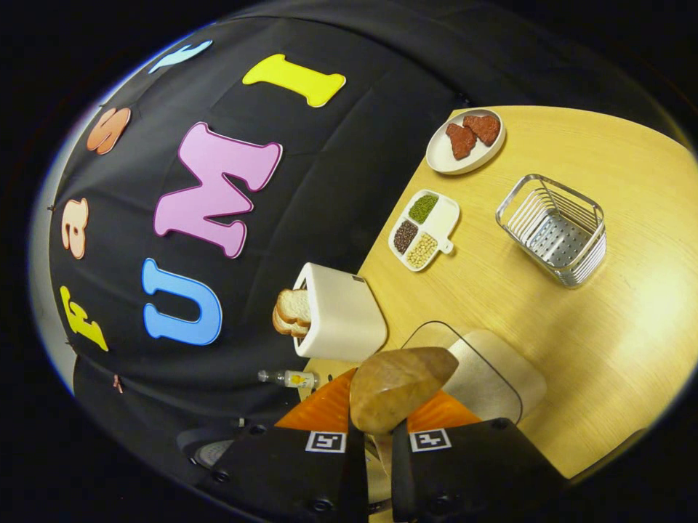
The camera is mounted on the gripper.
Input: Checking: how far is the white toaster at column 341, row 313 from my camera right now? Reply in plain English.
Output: Depth: 16.3 inches.
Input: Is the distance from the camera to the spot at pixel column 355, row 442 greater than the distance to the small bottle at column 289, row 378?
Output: No
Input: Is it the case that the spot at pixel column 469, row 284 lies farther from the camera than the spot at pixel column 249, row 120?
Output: No
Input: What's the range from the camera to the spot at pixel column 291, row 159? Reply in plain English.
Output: Approximately 22.1 inches.
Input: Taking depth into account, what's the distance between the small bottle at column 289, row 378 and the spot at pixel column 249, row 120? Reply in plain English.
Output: Close to 34.1 inches.
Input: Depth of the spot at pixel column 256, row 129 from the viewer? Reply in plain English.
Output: Close to 19.7 inches.
